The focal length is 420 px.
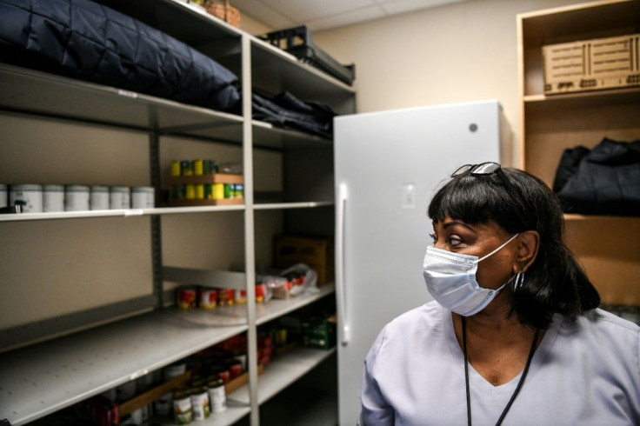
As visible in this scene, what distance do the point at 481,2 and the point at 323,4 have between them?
3.23ft

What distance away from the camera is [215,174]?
1.91m

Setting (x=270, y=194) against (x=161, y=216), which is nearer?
(x=161, y=216)

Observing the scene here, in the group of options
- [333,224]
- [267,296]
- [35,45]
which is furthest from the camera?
[333,224]

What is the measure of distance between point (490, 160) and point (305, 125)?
1.04 metres

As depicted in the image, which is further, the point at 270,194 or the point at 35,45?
the point at 270,194

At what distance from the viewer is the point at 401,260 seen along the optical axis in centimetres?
220

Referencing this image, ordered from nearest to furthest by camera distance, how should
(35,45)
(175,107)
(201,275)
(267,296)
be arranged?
(35,45) → (175,107) → (201,275) → (267,296)

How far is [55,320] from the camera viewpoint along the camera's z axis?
1.73 m

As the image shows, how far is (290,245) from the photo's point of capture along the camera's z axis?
2.97 metres

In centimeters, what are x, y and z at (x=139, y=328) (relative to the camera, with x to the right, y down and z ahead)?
(-82, 53, 190)

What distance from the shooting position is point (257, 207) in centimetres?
202

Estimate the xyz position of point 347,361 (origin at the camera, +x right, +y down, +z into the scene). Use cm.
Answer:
(16, 85, 238)

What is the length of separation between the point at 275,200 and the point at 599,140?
2061 millimetres

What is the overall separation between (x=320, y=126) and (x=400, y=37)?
2.91ft

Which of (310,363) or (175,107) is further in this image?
(310,363)

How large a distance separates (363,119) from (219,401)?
5.21 ft

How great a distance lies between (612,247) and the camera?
2.29 metres

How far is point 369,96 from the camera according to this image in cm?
297

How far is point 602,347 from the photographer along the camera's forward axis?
1009mm

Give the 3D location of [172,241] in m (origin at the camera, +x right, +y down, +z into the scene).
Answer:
(-0.79, 0.15, 2.24)

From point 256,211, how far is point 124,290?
1098 millimetres

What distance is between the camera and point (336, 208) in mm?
2365
